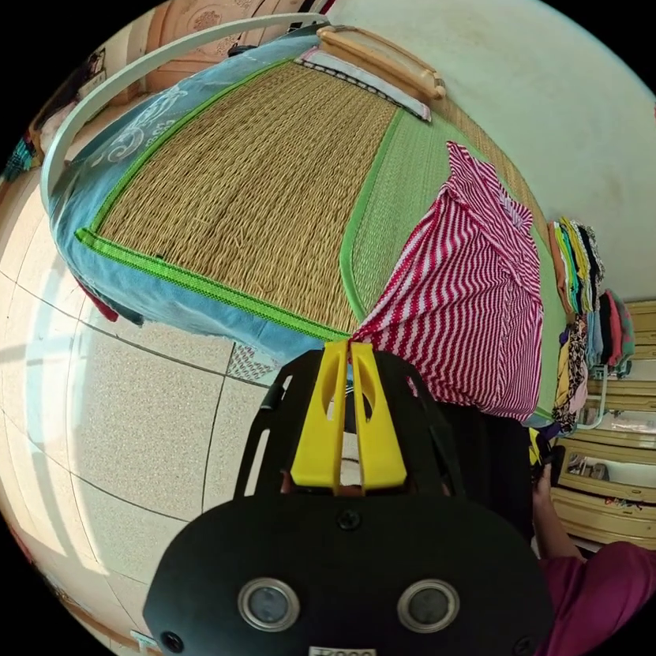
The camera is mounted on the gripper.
Find the depth of the point at <212, 279>.
[A] 0.376 meters [B] 0.184 meters
B
Find the depth of the point at <189, 311>.
[A] 0.202 meters [B] 0.110 meters
A
Find the depth of the point at <509, 427>.
[A] 0.627 meters [B] 0.361 meters
B
Find the depth of the point at <286, 460>.
[A] 0.063 meters [B] 0.040 meters
A
Find the depth of the point at <514, 328>.
[A] 0.611 meters [B] 0.162 meters [C] 0.252 meters [D] 0.392 meters
D
Find the depth of the point at <421, 159>.
[A] 0.335 meters [B] 1.274 meters [C] 0.523 meters [D] 0.816 meters
A
Q: distance between the point at <212, 279> and the point at <421, 159>?
[A] 0.801 meters [B] 0.421 meters
B
